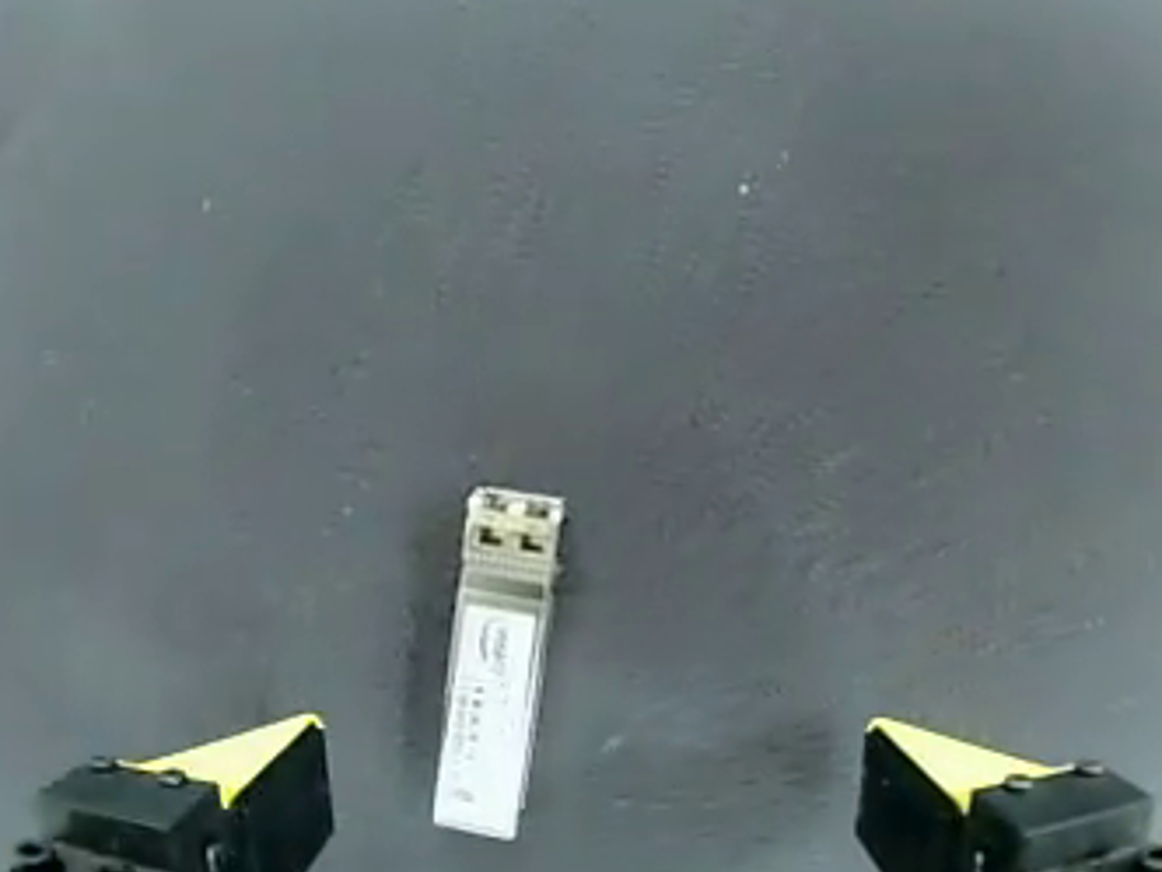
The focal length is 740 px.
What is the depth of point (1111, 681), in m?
0.109
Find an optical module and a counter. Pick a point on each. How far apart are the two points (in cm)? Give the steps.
Optical module: at (498, 660), depth: about 10.7 cm
Counter: at (488, 134), depth: about 12.2 cm
Offset in the image plane: about 8.8 cm
Depth offset = 12.2 - 10.7 = 1.5 cm
Total distance = sqrt(offset in the image plane^2 + depth offset^2) = sqrt(8.8^2 + 1.5^2) = 8.9 cm
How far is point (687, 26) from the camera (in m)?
0.121
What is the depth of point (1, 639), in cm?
12.3
